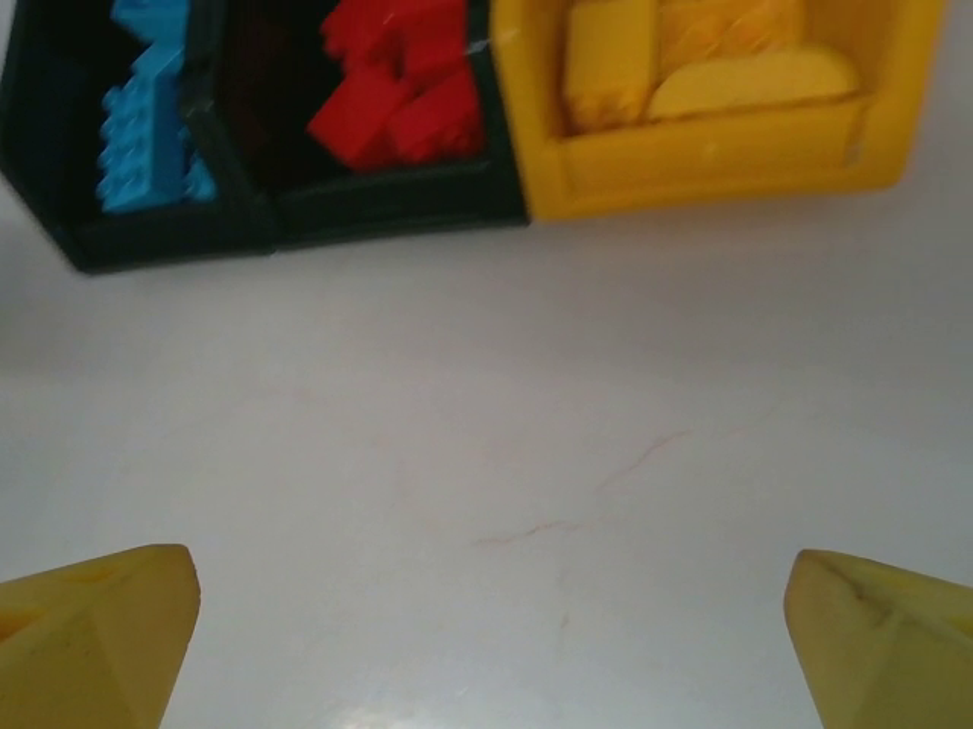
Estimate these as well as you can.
**To slide the red lego at <350, 125> toward the blue lego at <143, 158>, which way should I push it, left or right, from the camera's view?**
Left.

**Pick the item nearer the photo's left edge: the blue lego at <143, 158> or the red lego at <350, 125>?**
The blue lego.

**Which side, left or right, should the arm veer to deliberately nudge the yellow container at <839, 145>?**
Right.

